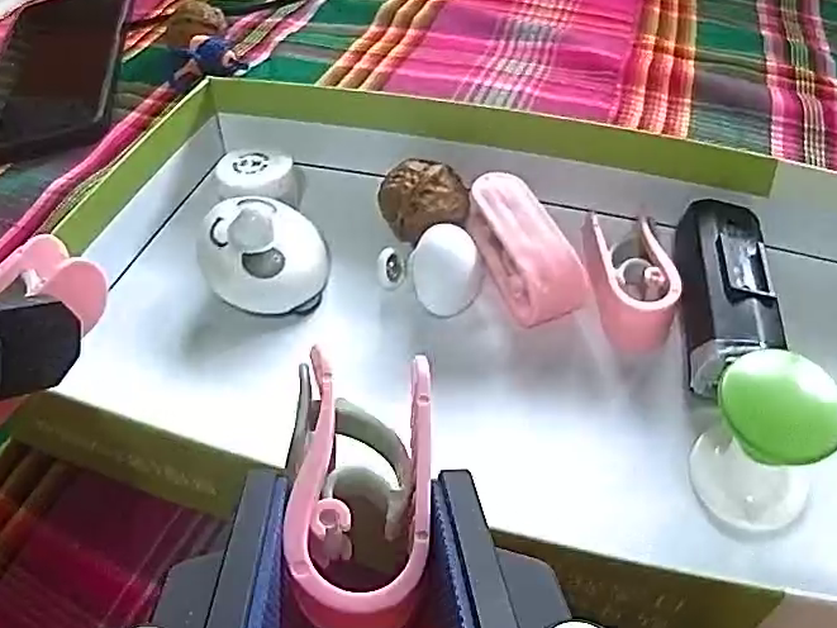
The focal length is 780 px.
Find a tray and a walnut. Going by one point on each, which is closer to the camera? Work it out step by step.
Tray: pixel (569, 436), depth ≈ 19.4 cm
Walnut: pixel (421, 190), depth ≈ 23.4 cm
Comparison: 19.4 < 23.4
Closer to the camera: tray
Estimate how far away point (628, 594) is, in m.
0.138
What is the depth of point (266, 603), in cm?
8.8
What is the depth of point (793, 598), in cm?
12.1
